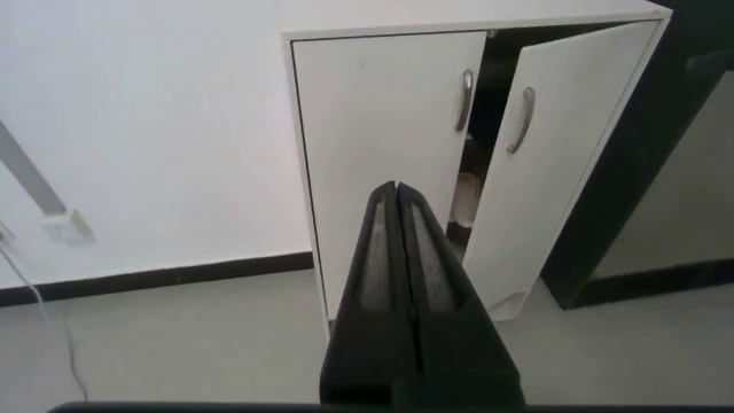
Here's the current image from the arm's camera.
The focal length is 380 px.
### What is the depth value of the pale slipper at (466, 201)?
Options: 789 millimeters | 290 millimeters | 479 millimeters
789 millimeters

### Tell me how far into the scene the spot at pixel (57, 345) sits, measured from the camera.
Options: 988 millimeters | 612 millimeters
988 millimeters

### Which is closest to the camera between the spot at pixel (266, 287) and the spot at pixel (47, 99)?
Options: the spot at pixel (47, 99) | the spot at pixel (266, 287)
the spot at pixel (47, 99)

